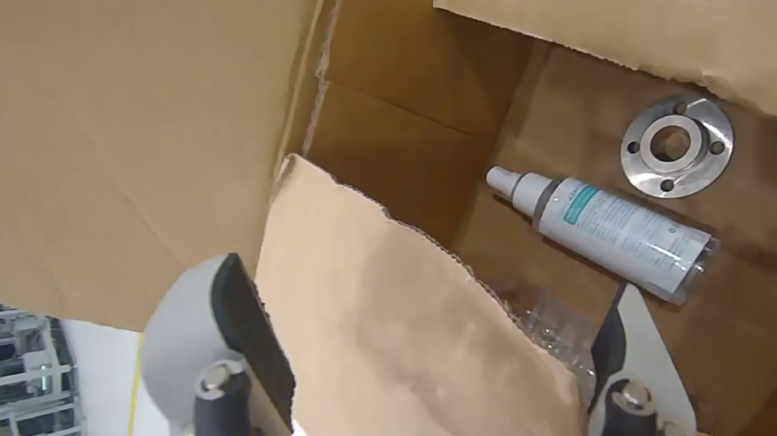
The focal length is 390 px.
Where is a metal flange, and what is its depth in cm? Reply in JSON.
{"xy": [675, 146], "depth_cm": 20.4}
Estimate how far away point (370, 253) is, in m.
0.14
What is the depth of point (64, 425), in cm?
342.9
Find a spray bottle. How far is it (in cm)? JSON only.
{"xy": [609, 230], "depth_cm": 20.8}
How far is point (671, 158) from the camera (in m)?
0.21
